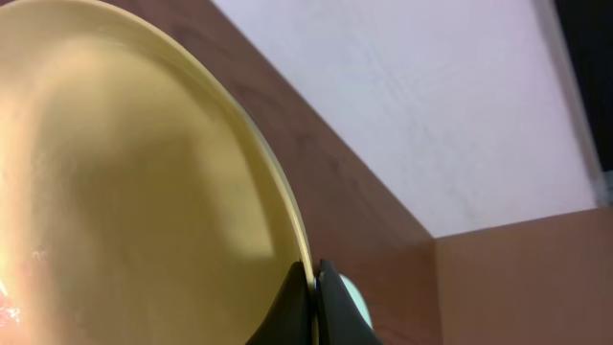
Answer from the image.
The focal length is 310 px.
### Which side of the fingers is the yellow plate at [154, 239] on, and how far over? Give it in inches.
Left by 2.4 inches.

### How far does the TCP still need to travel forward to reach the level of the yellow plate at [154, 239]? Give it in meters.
About 0.032 meters.

